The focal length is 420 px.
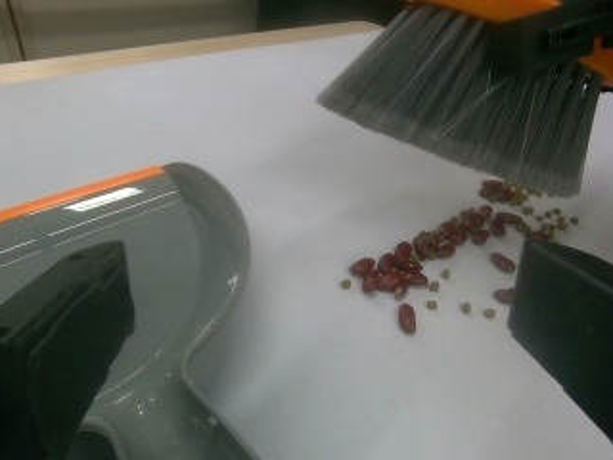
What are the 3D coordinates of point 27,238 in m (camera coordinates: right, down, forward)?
(-0.138, 0.004, 0.195)

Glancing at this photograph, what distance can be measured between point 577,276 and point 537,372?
134mm

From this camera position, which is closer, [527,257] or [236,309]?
[527,257]

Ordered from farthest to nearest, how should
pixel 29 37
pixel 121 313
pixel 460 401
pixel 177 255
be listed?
pixel 29 37
pixel 177 255
pixel 460 401
pixel 121 313

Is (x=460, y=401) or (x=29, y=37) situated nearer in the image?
(x=460, y=401)

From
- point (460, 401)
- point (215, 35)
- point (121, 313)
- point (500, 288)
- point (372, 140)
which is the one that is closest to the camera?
point (121, 313)

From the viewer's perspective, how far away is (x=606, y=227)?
0.294 m

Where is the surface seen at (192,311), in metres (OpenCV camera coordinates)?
(-0.051, 0.036, 0.184)

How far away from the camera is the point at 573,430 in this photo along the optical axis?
6.84 inches

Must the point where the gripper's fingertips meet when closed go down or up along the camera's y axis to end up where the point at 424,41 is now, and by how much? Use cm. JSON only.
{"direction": "up", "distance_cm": 9.2}

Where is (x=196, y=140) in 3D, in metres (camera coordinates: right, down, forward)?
(-0.080, -0.065, 0.296)

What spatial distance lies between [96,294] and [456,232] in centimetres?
22.8

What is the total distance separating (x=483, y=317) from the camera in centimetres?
21.2

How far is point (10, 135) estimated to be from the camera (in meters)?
0.264

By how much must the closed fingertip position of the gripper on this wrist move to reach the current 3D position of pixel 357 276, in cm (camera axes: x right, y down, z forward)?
(2.4, 1.7, 10.5)

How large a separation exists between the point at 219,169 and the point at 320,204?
0.072 meters

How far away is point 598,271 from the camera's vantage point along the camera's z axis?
0.268 feet

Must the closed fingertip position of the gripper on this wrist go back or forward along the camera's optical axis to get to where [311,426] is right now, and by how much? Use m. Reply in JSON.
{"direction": "forward", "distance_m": 0.042}

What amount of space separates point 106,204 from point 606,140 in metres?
0.441

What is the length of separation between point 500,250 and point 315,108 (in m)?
0.197

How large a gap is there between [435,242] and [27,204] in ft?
0.751

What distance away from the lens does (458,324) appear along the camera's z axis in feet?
0.674

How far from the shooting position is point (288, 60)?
450mm

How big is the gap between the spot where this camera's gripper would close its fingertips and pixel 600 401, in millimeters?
66

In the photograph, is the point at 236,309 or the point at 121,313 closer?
the point at 121,313

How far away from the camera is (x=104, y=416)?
0.143m

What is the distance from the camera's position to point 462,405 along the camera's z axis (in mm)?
174
